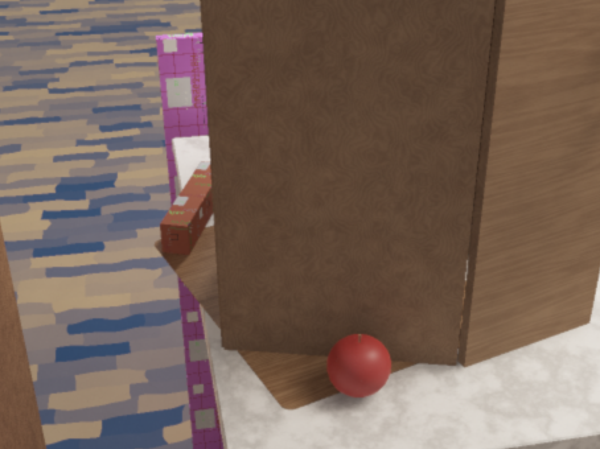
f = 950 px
Q1. Measure how far the point at (393, 295) and the box seen at (188, 213) are from each other. I need it in mm. A rough figure will do.
A1. Looks like 377 mm.

Q2. Quick sanity check: the point at (505, 346) more than 500 mm out from the camera? (Y/N)
A2. Y

Q3. How much farther from the viewer is the box seen at (188, 213) than the point at (350, 20)? I need it in mm. A rough figure will do.
A3. 411 mm more distance.

Q4. which one is more distant the point at (13, 309) or the point at (531, 256)
A4. The point at (13, 309) is deeper.

